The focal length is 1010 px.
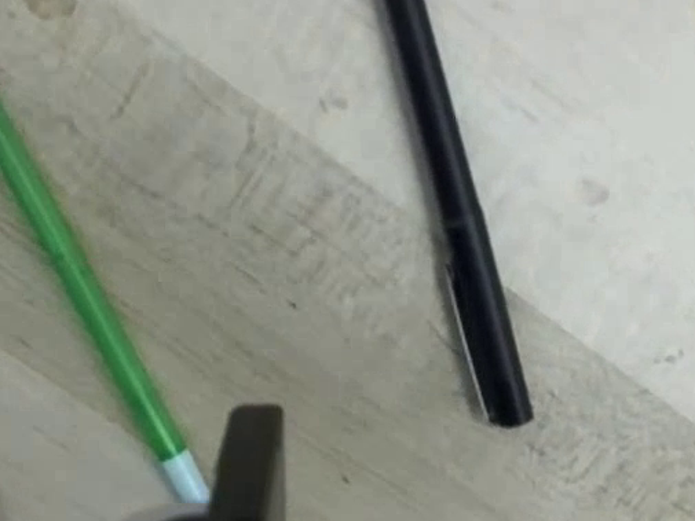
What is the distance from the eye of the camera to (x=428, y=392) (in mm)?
260

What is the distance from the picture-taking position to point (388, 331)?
25.7 centimetres

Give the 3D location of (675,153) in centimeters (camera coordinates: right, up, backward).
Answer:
(7.8, 2.5, -24.2)

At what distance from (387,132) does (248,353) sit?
0.067 meters

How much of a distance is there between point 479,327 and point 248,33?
0.089 m

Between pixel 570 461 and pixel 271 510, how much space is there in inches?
5.96

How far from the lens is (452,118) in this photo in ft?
0.780

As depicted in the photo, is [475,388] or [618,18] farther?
[475,388]

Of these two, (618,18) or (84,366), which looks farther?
(84,366)

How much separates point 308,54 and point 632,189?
0.084 m

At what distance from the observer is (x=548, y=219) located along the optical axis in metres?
0.248

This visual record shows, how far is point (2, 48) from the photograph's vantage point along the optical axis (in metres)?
0.249

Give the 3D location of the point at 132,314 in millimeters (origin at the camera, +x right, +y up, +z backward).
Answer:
(-55, -14, -262)

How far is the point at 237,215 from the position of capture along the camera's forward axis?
254 mm

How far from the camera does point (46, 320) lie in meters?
0.264

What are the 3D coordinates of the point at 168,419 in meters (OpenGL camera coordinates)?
(-0.047, -0.042, -0.265)

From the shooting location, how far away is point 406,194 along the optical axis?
0.249 metres

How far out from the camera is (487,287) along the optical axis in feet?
0.798

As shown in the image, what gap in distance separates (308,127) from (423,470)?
95mm

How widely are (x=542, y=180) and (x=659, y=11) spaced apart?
0.151 ft
